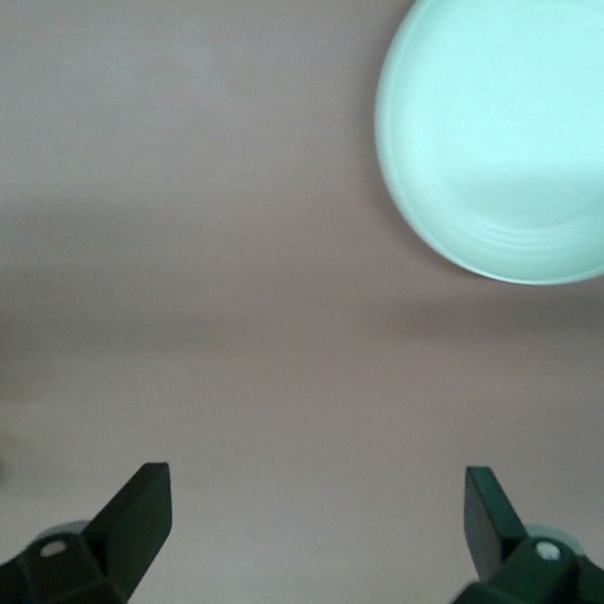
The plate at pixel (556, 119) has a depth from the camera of 35 centimeters.
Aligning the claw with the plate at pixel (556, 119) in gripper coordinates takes 15 centimeters right and 16 centimeters up.
